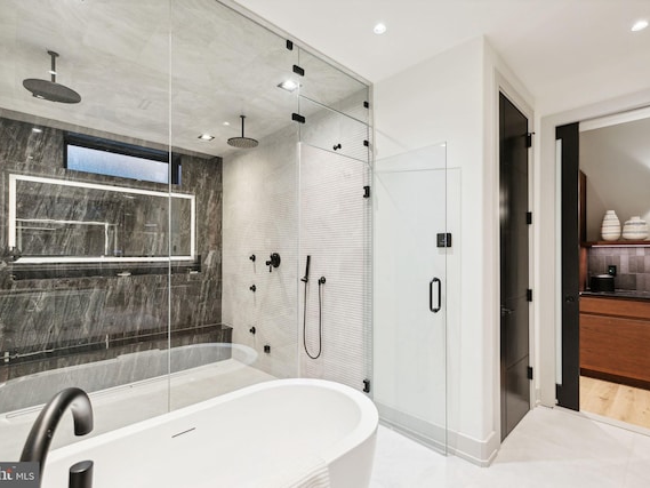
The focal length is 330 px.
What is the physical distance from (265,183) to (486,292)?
1.72m

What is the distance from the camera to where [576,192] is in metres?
2.94

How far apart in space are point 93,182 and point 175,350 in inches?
39.1

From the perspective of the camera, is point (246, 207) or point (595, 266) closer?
point (246, 207)

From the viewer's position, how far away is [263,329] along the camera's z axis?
7.76 ft

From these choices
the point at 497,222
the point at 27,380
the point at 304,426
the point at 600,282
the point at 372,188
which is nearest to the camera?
the point at 27,380

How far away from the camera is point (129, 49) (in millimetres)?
1706

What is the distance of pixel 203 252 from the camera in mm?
2048

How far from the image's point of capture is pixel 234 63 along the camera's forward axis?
2122 millimetres

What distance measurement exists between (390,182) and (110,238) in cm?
201

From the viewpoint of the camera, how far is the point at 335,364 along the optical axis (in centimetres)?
279

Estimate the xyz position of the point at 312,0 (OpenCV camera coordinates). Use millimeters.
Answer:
(-76, -1468, 1993)

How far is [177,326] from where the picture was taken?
75.5 inches

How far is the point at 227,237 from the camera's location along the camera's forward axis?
7.10ft

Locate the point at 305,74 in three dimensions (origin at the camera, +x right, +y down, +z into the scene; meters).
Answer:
(-0.15, -1.28, 2.51)

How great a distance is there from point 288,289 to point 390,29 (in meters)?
1.97

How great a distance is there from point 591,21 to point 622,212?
113 inches

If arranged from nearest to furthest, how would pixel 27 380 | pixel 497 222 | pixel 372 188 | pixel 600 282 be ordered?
pixel 27 380 < pixel 497 222 < pixel 372 188 < pixel 600 282

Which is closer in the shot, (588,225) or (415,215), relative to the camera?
(415,215)

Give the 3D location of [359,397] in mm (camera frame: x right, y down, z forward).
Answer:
(197, 882, 1901)

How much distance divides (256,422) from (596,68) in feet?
11.9

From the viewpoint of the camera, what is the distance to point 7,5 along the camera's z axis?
1385 millimetres

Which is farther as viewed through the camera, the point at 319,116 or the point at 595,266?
the point at 595,266
